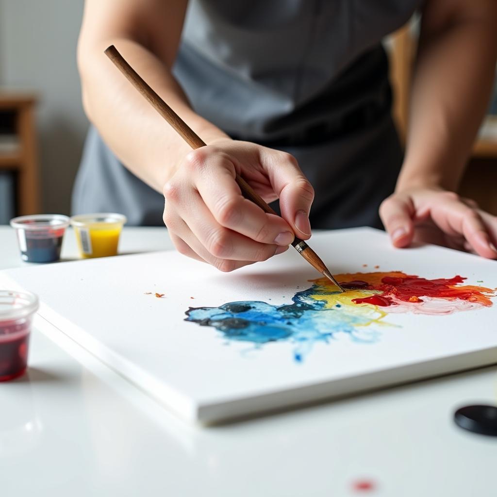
Side to side, the width of the paint cup near 40,236 is about 3.9 cm.
The paintbrush near 198,144 measures 0.8 cm across.
The paint cup near 40,236 has a depth from the camera of 74.8 cm.
The camera's distance to the cup with yellow paint near 98,233 comes out to 75.8 cm.
